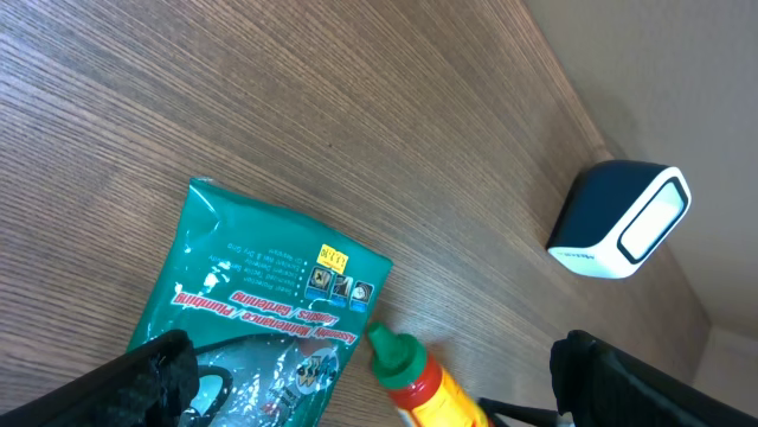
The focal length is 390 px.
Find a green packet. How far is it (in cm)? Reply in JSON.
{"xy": [269, 285], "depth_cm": 21.7}
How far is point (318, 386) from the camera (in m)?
0.249
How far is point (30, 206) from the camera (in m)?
0.167
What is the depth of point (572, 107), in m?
0.394
